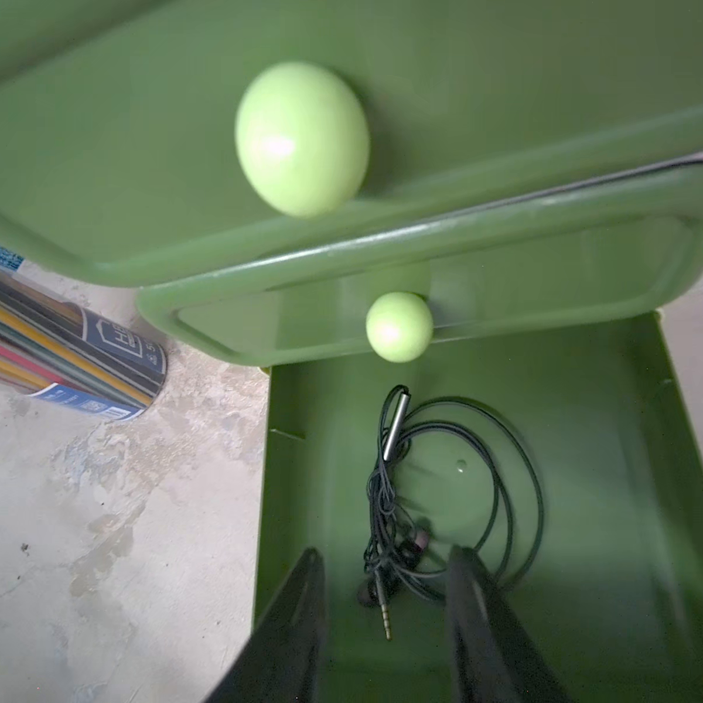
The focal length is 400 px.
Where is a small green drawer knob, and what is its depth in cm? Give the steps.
Position in the image: (300, 118)
Opposite edges: (235, 140), (369, 140)
Size in pixels = 369 - 235 = 134 px
Physical size ≈ 2.4 cm
Depth = focal length * physical size / size in pixels = 400 * 2.4 / 134 = 7.2 cm
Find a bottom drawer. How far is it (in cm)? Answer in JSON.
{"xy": [628, 606], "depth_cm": 18.5}
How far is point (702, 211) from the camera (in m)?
0.101
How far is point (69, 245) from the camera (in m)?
0.111
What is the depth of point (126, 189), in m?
0.094
